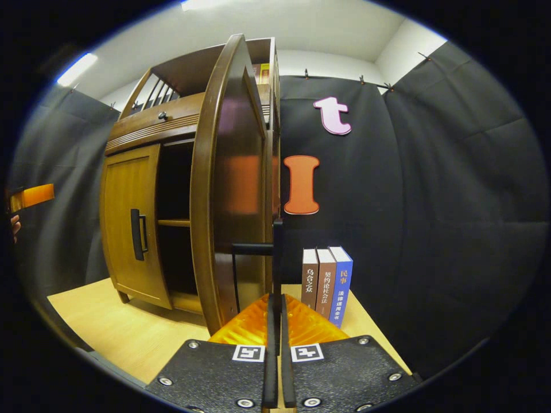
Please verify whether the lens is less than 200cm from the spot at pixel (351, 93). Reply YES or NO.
YES

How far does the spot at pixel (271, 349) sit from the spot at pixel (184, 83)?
roughly 114.8cm

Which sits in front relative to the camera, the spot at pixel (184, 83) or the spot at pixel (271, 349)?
the spot at pixel (271, 349)

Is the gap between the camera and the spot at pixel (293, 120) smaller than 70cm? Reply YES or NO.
NO

